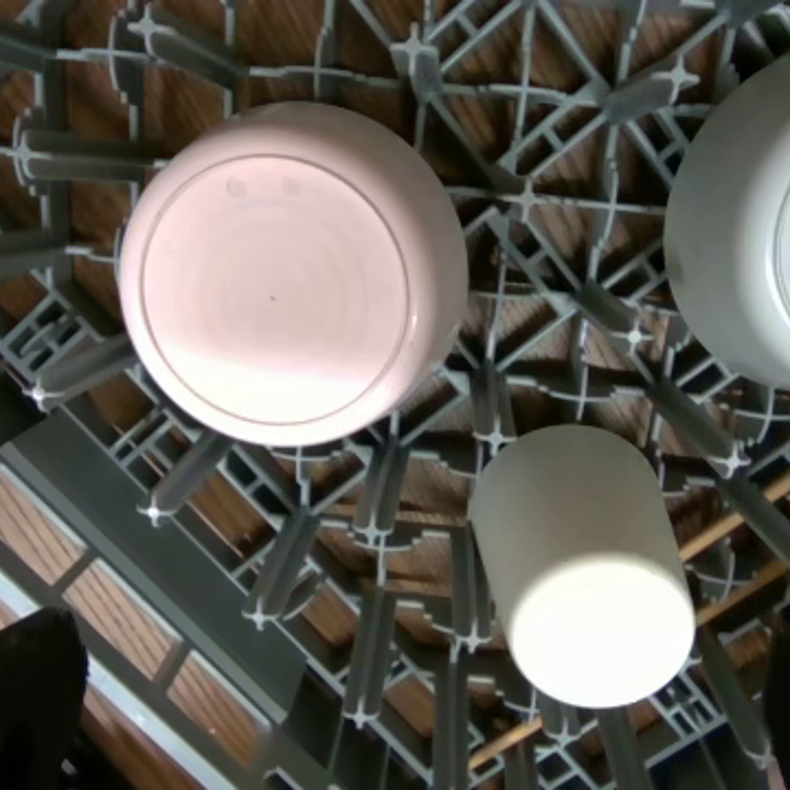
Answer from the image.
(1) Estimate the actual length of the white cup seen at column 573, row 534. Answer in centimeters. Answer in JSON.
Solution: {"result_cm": 9.9}
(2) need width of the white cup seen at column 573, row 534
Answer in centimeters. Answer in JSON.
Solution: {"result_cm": 6.0}
